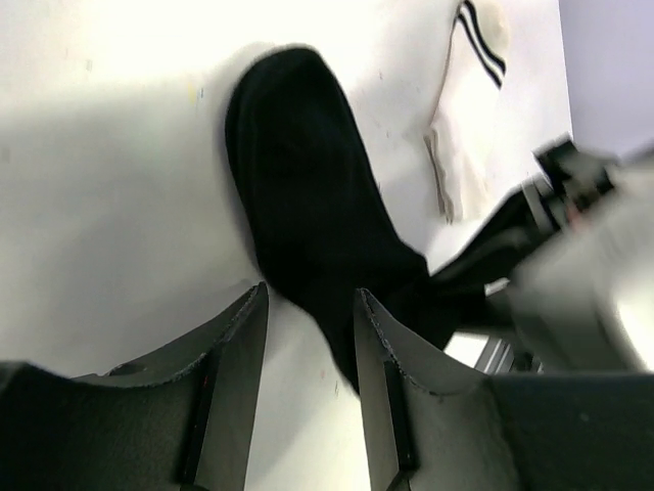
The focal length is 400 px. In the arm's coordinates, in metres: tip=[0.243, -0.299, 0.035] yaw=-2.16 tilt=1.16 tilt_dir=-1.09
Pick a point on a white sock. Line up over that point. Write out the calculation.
White sock: pixel (460, 135)
Going straight down, the gripper lands at: (267, 292)
Error right in the image ≈ 0.159 m
Error up in the image ≈ 0.105 m
Image right, in the arm's axes = (cos(yaw), sin(yaw)) = (cos(-2.16), sin(-2.16)) = (-0.556, -0.831)
Image up, in the arm's axes = (-sin(yaw), cos(yaw)) = (0.831, -0.556)
Move = error right · image right + error up · image up = 0.159 · (-0.556, -0.831) + 0.105 · (0.831, -0.556) = (-0.001, -0.191) m
New position = tip + move = (0.243, -0.299) + (-0.001, -0.191) = (0.242, -0.490) m
Length of the move = √((-0.001)² + (-0.191)²) = 0.191 m
Lined up before the move (within 0.02 m)? 0.191 ≥ 0.02, so no
